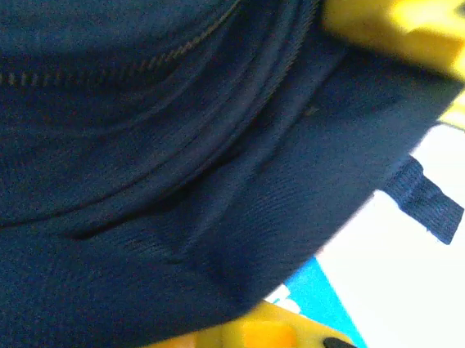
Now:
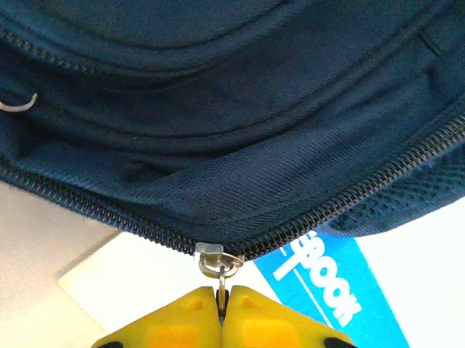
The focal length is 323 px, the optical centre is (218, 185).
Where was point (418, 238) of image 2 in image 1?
[426, 310]
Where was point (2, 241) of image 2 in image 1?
out of view
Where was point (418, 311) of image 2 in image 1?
out of view
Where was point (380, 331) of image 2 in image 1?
out of view
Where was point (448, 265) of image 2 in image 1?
out of view
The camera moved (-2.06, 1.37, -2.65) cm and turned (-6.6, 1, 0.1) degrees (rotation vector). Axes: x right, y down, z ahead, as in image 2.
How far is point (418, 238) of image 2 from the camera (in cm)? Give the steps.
In image 1: (426, 310)
Lens distortion: small
Corrected for the turn = (426, 310) rotated by (6.6, -1, -0.1) degrees = (411, 267)
Parallax in y = 267 - 238 = 29 px
Pixels from centre = 267 - 185 = 82 px
Depth = (focal length * move down - pixels from centre * move ahead) / parallax = (323 * 1.37 - 82 * (-2.65)) / 29 = (442.51 - (-217.3)) / 29 = 659.81 / 29 = 22.8 cm
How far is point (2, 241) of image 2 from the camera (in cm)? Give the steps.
In image 1: out of view, so can't triangulate
Estimated depth ~ 13.0 cm
